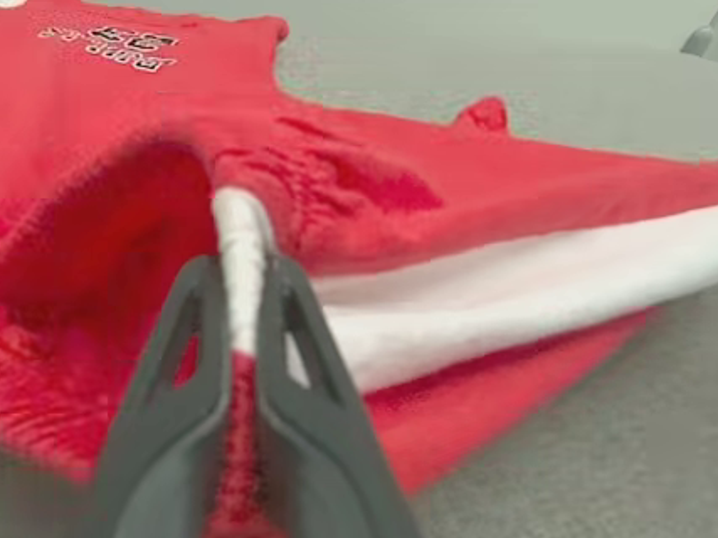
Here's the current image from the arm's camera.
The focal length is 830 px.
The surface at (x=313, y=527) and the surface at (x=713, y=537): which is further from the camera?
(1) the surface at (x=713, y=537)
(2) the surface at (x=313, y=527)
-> (1)
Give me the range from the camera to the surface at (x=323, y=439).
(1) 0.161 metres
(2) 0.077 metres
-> (2)
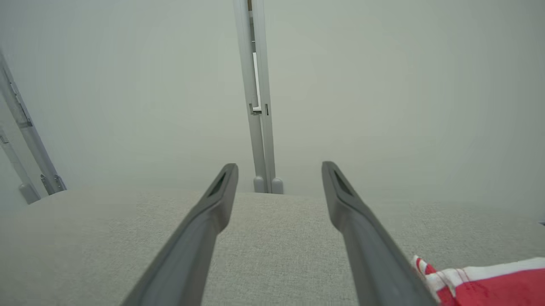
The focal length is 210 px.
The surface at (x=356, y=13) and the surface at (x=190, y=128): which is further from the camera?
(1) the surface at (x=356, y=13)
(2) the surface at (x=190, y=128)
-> (2)
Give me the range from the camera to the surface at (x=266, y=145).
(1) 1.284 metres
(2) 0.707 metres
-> (2)
